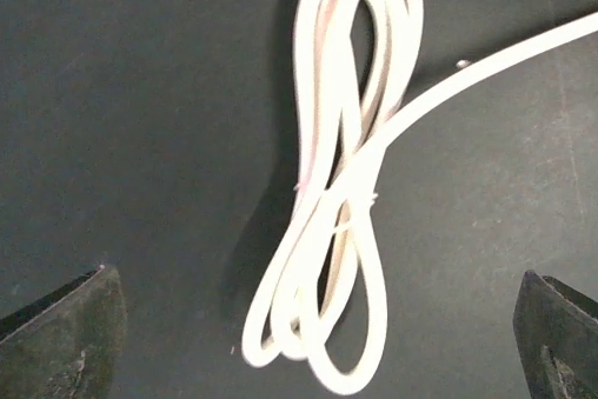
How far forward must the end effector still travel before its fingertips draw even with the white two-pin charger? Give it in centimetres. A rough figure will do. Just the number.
10
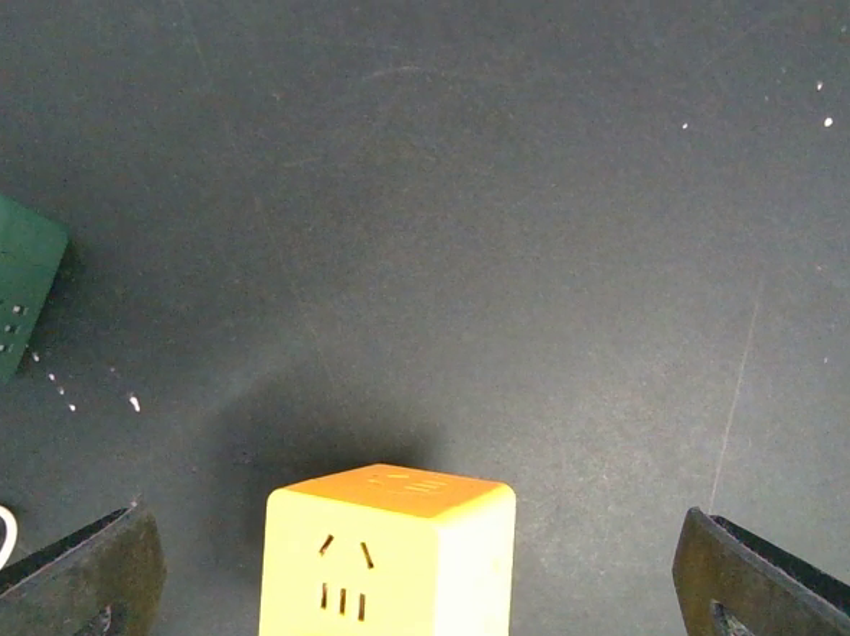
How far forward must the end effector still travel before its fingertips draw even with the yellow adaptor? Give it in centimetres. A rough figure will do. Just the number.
4
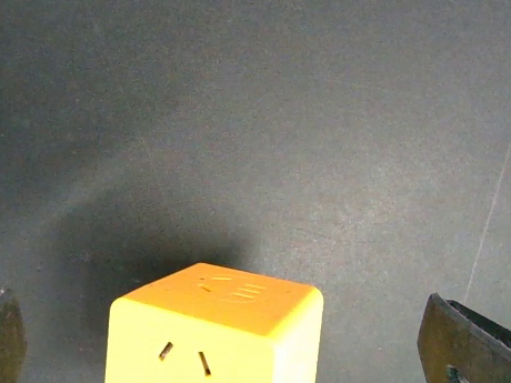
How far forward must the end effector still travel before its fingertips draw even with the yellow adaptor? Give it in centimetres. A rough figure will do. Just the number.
2
